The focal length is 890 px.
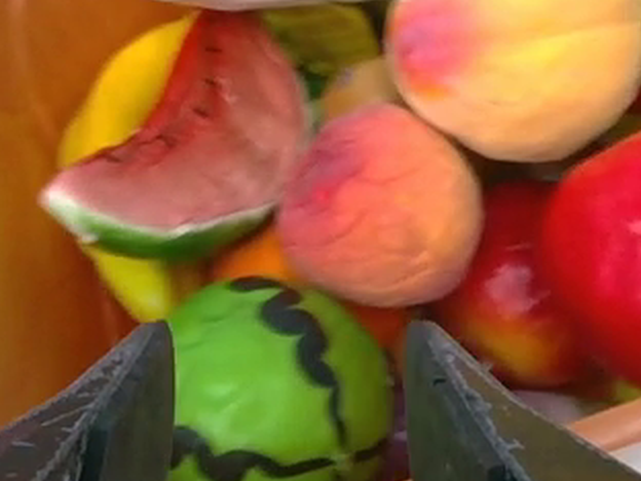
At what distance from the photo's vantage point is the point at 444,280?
28.2cm

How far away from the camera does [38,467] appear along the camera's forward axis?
0.279 ft

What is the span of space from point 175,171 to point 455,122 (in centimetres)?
9.7

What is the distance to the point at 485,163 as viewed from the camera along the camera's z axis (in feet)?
0.96

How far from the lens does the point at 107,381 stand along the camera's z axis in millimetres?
111

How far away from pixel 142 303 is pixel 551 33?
0.532ft

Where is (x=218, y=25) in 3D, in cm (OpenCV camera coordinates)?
(-4.1, -8.6, 35.2)

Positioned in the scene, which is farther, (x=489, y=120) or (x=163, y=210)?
(x=163, y=210)

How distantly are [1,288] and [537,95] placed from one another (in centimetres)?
17.3

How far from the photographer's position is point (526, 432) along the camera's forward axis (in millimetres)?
97

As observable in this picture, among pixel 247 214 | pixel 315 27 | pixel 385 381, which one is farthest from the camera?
pixel 315 27

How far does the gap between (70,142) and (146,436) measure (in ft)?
0.87

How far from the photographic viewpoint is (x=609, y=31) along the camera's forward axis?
258mm

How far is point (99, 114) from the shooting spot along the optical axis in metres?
0.36

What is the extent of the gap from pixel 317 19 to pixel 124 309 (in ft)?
0.47

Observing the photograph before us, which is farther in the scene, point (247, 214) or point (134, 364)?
point (247, 214)

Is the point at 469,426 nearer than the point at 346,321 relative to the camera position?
Yes

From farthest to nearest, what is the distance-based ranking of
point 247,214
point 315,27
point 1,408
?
point 315,27 > point 247,214 > point 1,408

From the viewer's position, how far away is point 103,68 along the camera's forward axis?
1.277ft

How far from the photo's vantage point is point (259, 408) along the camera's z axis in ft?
0.80

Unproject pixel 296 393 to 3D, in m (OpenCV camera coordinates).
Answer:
(-0.007, 0.042, 0.245)

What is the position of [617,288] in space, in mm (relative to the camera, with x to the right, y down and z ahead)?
(78, 13, 236)
